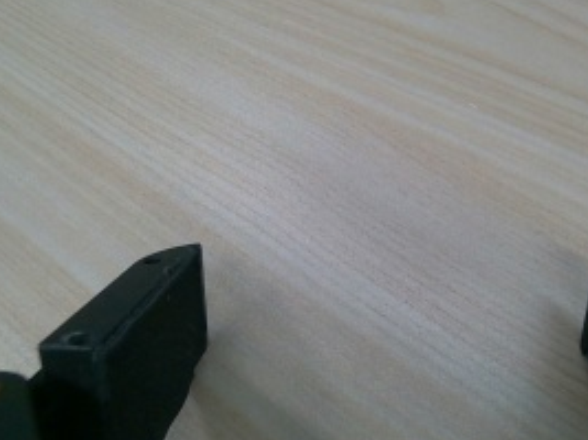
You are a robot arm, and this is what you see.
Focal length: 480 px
Query: Find the real distance, not the image one, between the spot at (159, 23) and the spot at (467, 427). Answer in centimeters. Reply in plain English.
Result: About 15.2 centimetres.
Query: Please tell me the depth of the spot at (448, 97) as seen from the camera. Answer in centimeters. Reply in plain English.
Result: It's 13.7 centimetres away.
Query: How far is the spot at (18, 216) from where the picture was taken (centimeters)? Reply in plain English.
Result: Around 13.2 centimetres.
Query: Camera-to-spot at (159, 23) range (centimeters)? Reply in plain English.
Result: 16.5 centimetres from the camera.
Query: the depth at the spot at (289, 320) (centimeters)? Reply in plain English.
Result: 10.9 centimetres or so.
Query: the spot at (278, 78) further from lens than the spot at (254, 238)
True or false?
Result: true
Query: Does the spot at (467, 427) lie beyond 4.7 centimetres of the camera? True or false?
Result: true
